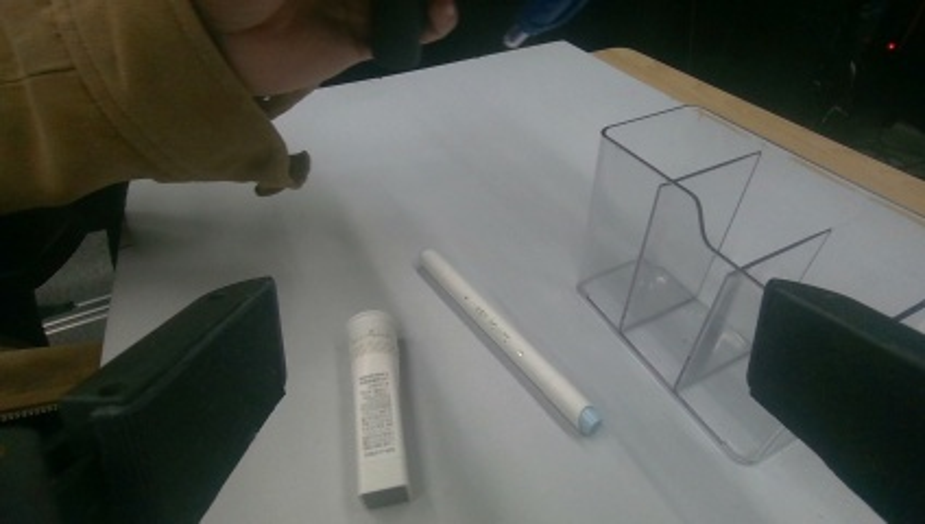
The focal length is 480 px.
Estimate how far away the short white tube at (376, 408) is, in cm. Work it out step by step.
Physical span: about 2.0 cm
Opposite edges: (354, 410), (400, 407)
Apparent span = sqrt((400 - 354)^2 + (410 - 407)^2) = 46 px
Distance from the camera = focal length * physical span / apparent span = 480 * 2.0 / 46 = 20.9 cm
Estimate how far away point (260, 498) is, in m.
0.198
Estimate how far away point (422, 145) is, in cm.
42.2
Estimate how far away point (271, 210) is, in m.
0.353
